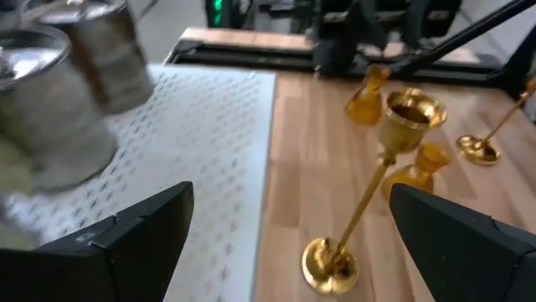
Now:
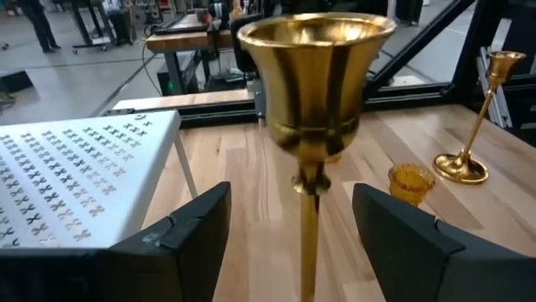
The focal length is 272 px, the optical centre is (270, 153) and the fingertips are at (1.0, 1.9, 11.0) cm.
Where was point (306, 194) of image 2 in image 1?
[382, 166]
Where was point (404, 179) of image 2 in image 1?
[429, 153]
